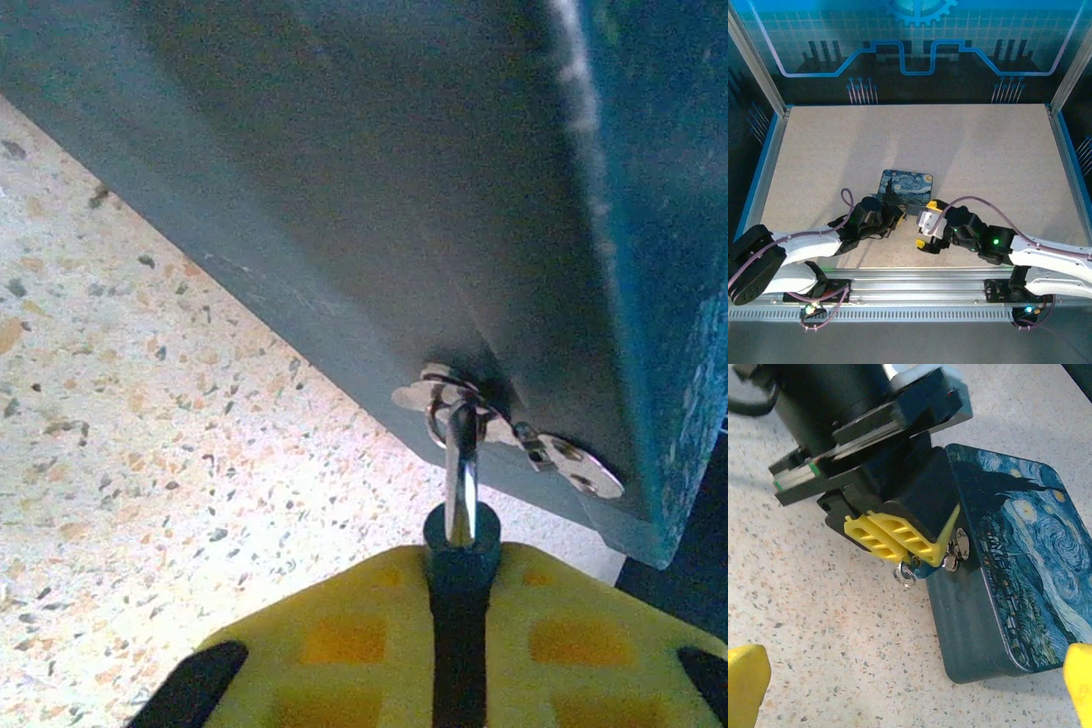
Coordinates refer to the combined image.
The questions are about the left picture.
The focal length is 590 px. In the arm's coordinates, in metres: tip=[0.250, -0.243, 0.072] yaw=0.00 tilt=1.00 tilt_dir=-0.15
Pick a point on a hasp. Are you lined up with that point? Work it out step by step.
Hasp: at (551, 452)
Where the gripper would land, going straight down: (213, 438)
Gap right in the image ≈ 0.015 m
Gap up in the image ≈ 0.020 m, after correcting for the viewing angle (in raw pixels, the point is below the landing spot)
Image right, in the arm's axes = (cos(yaw), sin(yaw)) = (cos(0.00), sin(0.00)) = (1.000, 0.000)
Image up, in the arm's axes = (-sin(yaw), cos(yaw)) = (0.000, 1.000)
Move = gap right × image right + gap up × image up = 0.015 × (1.000, 0.000) + 0.020 × (0.000, 1.000) = (0.015, 0.020) m
New position = tip + move = (0.250, -0.243) + (0.015, 0.020) = (0.265, -0.223) m
Length of the move = √(0.015² + 0.020²) = 0.025 m
Lined up (within 0.02 m)? 0.025 ≥ 0.02, so no
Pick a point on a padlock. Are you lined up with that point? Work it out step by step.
Padlock: at (463, 532)
Where the gripper would land, going straight down: (213, 438)
Gap right in the image ≈ -0.004 m
Gap up in the image ≈ 0.018 m, after correcting for the viewing angle (in raw pixels, the point is below the landing spot)
Image right, in the arm's axes = (cos(yaw), sin(yaw)) = (cos(0.00), sin(0.00)) = (1.000, 0.000)
Image up, in the arm's axes = (-sin(yaw), cos(yaw)) = (0.000, 1.000)
Move = gap right × image right + gap up × image up = -0.004 × (1.000, 0.000) + 0.018 × (0.000, 1.000) = (-0.004, 0.018) m
New position = tip + move = (0.250, -0.243) + (-0.004, 0.018) = (0.246, -0.225) m
Length of the move = √((-0.004)² + 0.018²) = 0.018 m
Lined up (within 0.02 m)? 0.018 < 0.02, so yes
